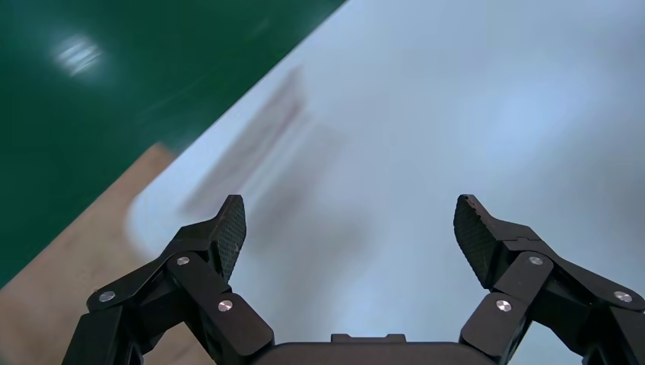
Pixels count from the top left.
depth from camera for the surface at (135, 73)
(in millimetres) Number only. 404
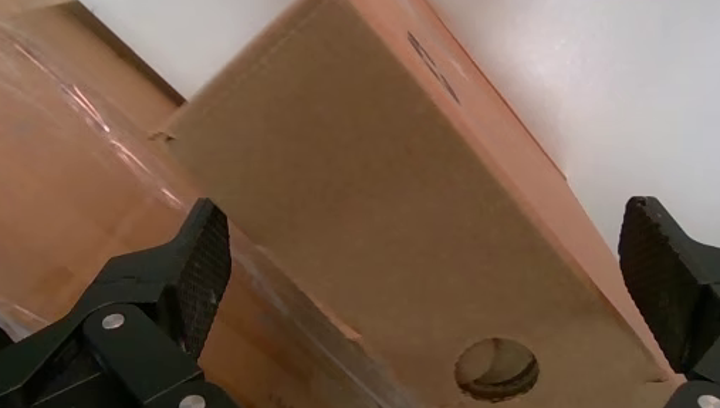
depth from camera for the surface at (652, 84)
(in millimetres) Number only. 377
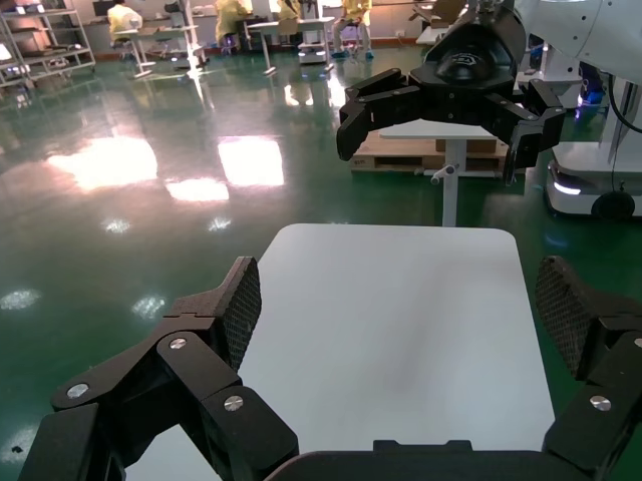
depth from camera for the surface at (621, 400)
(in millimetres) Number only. 79
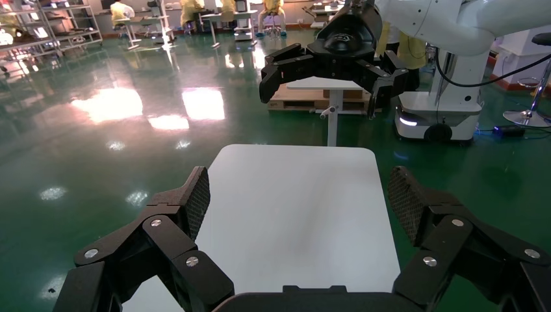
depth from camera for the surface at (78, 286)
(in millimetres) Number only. 79
